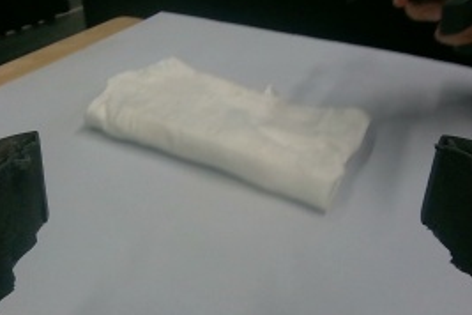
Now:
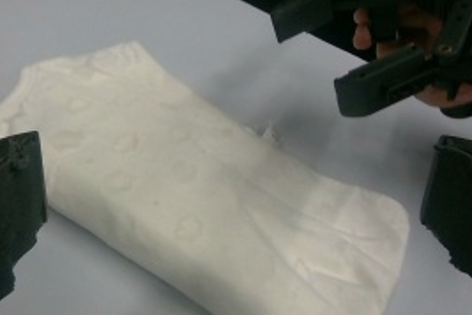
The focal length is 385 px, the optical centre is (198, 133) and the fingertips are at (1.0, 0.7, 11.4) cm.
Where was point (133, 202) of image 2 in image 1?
[181, 124]
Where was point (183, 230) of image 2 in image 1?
[210, 132]
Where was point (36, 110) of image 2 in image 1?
[119, 96]
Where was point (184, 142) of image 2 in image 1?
[210, 100]
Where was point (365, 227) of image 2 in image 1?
[336, 126]
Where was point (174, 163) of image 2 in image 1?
[204, 108]
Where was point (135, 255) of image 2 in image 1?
[185, 152]
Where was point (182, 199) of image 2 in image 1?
[210, 121]
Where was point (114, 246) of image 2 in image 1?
[173, 152]
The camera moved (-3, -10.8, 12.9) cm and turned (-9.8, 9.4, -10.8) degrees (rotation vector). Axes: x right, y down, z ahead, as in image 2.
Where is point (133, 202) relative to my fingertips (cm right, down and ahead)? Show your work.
In image 1: (181, 124)
Lens distortion: small
With the camera's turn undone = (181, 124) rotated by (9.8, -9.4, 10.8) degrees = (124, 47)
Disparity in y = 47 - 202 = -155 px
Pixels from centre = 47 - 133 = -86 px
Depth = (focal length * move down - pixels from centre * move ahead) / disparity = (385 * (-10.8) - (-86) * 12.9) / (-155) = (-4158 - (-1109.4)) / (-155) = -3048.6 / (-155) = 19.7 cm
Right of the camera = (x - centre x) * depth / focal length = (133 - 198) * 19.7 / 385 = -3.3 cm
Down from the camera = (y - centre y) * depth / focal length = (202 - 133) * 19.7 / 385 = 3.5 cm
From the fingertips = (right, down, depth) - fingertips = (-3.3, 3.5, 19.7) - (1.0, 0.7, 11.4) = (-4.3, 2.8, 8.3) cm
Would the fingertips close on that exact spot? no
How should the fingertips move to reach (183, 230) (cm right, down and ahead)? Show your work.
In image 1: (210, 132)
Lens distortion: small
With the camera's turn undone = (210, 132) rotated by (9.8, -9.4, 10.8) degrees = (153, 62)
Disparity in y = 62 - 230 = -168 px
Pixels from centre = 62 - 133 = -71 px
Depth = (focal length * move down - pixels from centre * move ahead) / disparity = (385 * (-10.8) - (-71) * 12.9) / (-168) = (-4158 - (-915.9)) / (-168) = -3242.1 / (-168) = 19.3 cm
Right of the camera = (x - centre x) * depth / focal length = (183 - 198) * 19.3 / 385 = -0.8 cm
Down from the camera = (y - centre y) * depth / focal length = (230 - 133) * 19.3 / 385 = 4.9 cm
From the fingertips = (right, down, depth) - fingertips = (-0.8, 4.9, 19.3) - (1.0, 0.7, 11.4) = (-1.8, 4.2, 7.9) cm
Would the fingertips close on that exact spot? no
